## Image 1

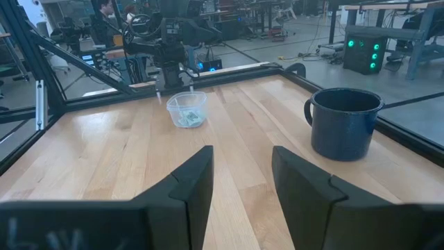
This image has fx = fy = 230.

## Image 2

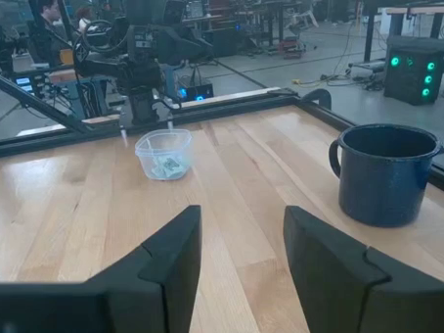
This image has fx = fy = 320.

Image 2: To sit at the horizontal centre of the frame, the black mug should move left.
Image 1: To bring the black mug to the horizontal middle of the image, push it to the left.
